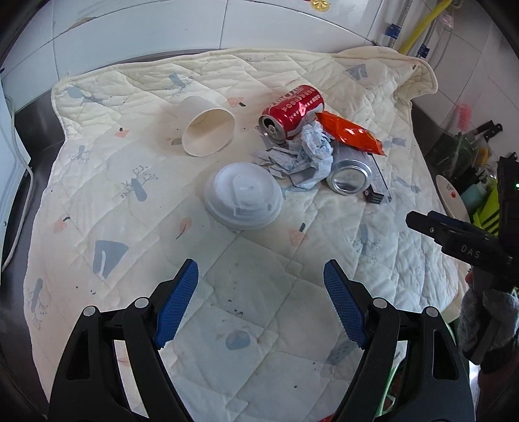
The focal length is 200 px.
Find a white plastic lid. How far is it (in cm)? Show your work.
Location: (244, 197)
Edge pixels: (205, 196), (282, 196)
Apparent size = 282 - 205 = 77 px
Actual size: about 9.1 cm
Depth = focal length * actual size / apparent size = 200 * 9.1 / 77 = 23.6 cm
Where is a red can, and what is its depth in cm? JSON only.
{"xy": [283, 119], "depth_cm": 26.3}
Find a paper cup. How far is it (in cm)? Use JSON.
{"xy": [206, 125], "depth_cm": 29.0}
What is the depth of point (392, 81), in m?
0.268
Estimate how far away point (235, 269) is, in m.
0.189
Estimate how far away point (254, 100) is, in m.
0.325
